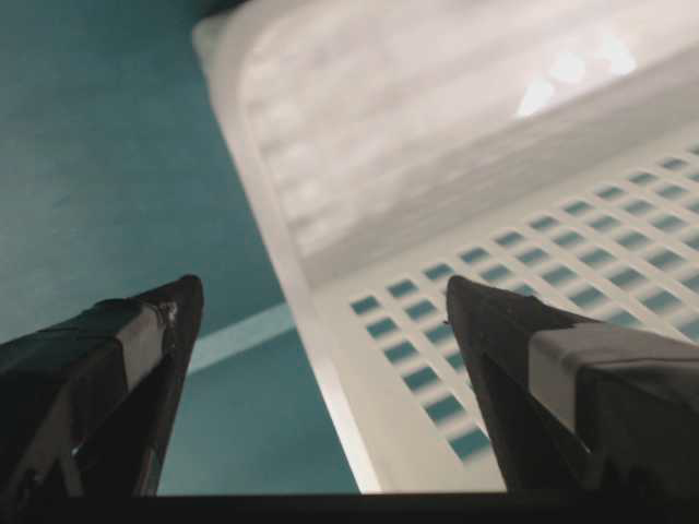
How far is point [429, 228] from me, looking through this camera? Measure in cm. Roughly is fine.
approx. 28 cm
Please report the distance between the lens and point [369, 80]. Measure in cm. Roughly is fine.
approx. 26 cm
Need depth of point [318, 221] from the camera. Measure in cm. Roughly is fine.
approx. 27 cm
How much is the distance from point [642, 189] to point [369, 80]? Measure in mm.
approx. 117 mm
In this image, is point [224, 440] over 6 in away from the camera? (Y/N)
Y
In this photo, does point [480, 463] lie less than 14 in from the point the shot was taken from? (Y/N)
Y
